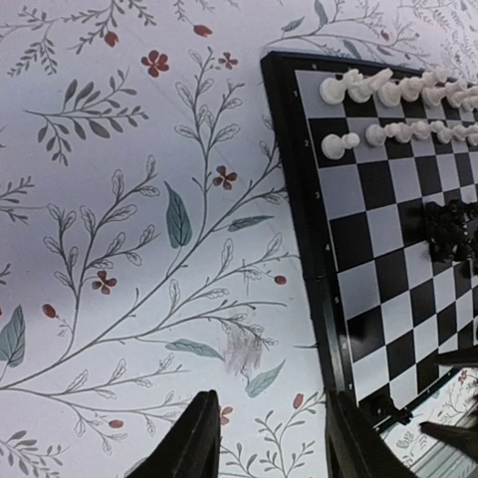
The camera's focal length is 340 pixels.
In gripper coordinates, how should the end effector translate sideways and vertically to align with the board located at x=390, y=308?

3.2 inches to the right and 2.2 inches down.

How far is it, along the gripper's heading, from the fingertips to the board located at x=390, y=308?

Around 4.7 inches.

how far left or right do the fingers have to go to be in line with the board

3.2 inches to the right.

